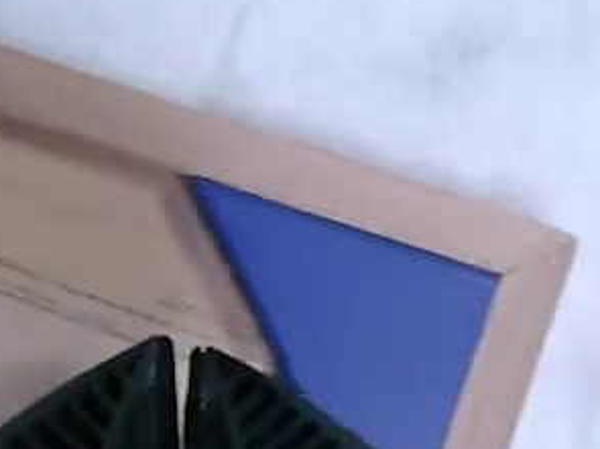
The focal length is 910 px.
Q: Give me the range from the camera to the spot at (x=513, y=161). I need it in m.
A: ~0.145 meters.
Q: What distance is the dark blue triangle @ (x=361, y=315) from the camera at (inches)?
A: ~5.4 inches.
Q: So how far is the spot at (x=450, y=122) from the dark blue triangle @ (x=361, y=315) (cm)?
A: ~3.3 centimeters.
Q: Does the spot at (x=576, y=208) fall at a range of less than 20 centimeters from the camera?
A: Yep.
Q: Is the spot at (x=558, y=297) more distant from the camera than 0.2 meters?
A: Nope.
